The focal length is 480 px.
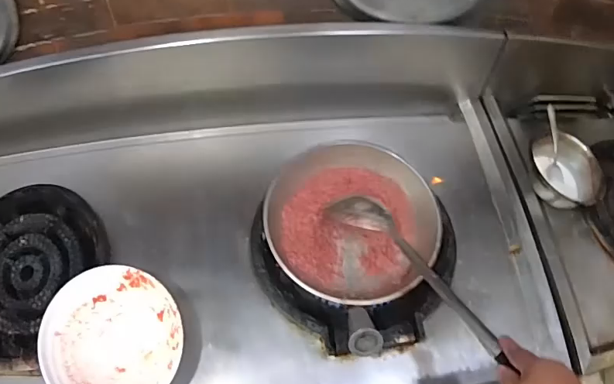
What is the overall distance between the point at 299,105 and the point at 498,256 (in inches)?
18.18

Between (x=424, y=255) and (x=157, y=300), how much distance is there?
0.414 m

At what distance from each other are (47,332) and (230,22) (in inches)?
23.18

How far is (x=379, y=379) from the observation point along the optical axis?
660 mm

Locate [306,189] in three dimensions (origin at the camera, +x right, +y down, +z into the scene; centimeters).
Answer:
(-0.1, -0.3, 77.2)

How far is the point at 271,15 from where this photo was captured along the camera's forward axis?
799mm

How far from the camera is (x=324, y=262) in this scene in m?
0.753

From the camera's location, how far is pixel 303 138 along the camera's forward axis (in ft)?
2.868

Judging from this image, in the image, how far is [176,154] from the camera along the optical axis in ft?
2.732

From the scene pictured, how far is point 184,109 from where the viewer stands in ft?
2.812

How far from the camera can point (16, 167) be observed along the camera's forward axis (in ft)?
2.654

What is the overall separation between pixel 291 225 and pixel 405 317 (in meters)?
0.227

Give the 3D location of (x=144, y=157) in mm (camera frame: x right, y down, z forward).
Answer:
(-295, -66, 828)

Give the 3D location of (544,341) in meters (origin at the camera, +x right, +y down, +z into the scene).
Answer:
(0.388, 0.241, 0.684)

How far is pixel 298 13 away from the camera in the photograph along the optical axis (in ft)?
2.637

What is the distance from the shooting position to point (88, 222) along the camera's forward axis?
77.7 cm

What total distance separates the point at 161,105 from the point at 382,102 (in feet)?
1.435

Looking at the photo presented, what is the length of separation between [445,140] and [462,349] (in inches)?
16.33
